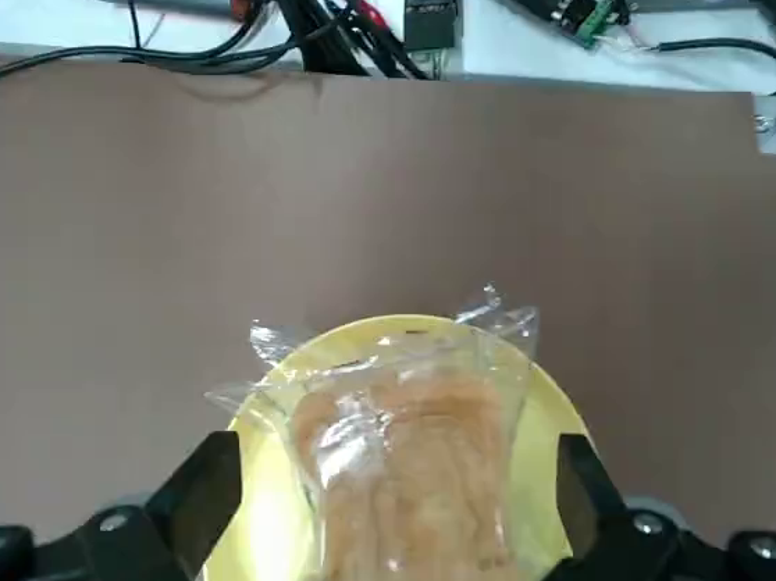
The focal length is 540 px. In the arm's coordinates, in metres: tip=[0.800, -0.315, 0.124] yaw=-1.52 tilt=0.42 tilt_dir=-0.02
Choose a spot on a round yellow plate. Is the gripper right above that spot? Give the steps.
Round yellow plate: at (267, 509)
Where the gripper would land: (406, 437)
Offset right in the picture ≈ -0.069 m
Offset up in the picture ≈ -0.036 m
Picture right, in the arm's axes = (cos(yaw), sin(yaw)) = (cos(-1.52), sin(-1.52)) = (0.051, -0.999)
Picture up, in the arm's axes = (-sin(yaw), cos(yaw)) = (0.999, 0.051)
Move = offset right × picture right + offset up × picture up = -0.069 × (0.051, -0.999) + (-0.036) × (0.999, 0.051) = (-0.039, 0.067) m
Goal = tip + move = (0.800, -0.315) + (-0.039, 0.067) = (0.761, -0.248) m
Length of the move = √((-0.039)² + 0.067²) = 0.078 m
Lined up (within 0.02 m)? 0.078 ≥ 0.02, so no
